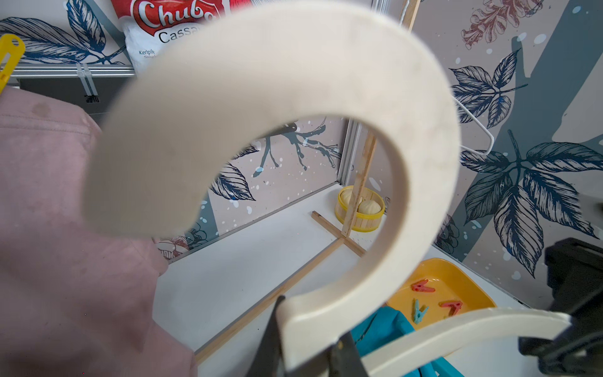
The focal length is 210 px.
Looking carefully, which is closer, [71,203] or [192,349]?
[71,203]

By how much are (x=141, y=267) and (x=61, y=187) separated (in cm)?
13.8

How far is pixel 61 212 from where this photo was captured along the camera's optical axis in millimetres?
203

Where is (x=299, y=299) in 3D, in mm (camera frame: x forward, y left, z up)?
(78, 0, -40)

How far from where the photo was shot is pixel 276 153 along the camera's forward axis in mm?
709

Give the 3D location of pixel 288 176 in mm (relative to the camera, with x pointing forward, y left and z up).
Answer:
(783, 44, 26)

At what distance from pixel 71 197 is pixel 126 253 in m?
0.096

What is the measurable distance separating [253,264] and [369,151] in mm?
400

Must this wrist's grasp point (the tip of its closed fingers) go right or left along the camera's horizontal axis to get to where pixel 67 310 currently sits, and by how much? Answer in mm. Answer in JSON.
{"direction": "left", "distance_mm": 220}

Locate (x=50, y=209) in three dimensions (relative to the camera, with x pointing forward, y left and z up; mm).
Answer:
(194, 230, -22)

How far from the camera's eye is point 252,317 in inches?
17.90

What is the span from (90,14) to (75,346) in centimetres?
42.1

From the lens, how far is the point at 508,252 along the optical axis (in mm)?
600

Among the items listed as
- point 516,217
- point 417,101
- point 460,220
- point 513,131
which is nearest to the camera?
point 417,101

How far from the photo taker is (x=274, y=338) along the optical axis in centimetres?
6.9

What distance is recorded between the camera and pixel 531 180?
1.722ft

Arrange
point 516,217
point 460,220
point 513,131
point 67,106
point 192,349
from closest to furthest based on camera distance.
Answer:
1. point 67,106
2. point 192,349
3. point 513,131
4. point 516,217
5. point 460,220

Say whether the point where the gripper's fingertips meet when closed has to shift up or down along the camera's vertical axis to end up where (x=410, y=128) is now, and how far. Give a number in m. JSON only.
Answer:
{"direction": "up", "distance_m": 0.062}

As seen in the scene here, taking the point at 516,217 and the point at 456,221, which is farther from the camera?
the point at 456,221

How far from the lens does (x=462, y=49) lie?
1.805 feet

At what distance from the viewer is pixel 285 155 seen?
0.736 meters

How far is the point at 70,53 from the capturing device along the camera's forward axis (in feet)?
1.076

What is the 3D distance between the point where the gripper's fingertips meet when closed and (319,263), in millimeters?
517

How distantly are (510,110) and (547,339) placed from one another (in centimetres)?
57.3

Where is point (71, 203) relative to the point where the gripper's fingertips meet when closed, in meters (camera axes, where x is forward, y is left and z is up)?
(0.115, 0.228, 0.033)

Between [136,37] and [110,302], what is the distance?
13.64 inches

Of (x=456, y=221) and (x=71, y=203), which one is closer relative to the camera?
(x=71, y=203)
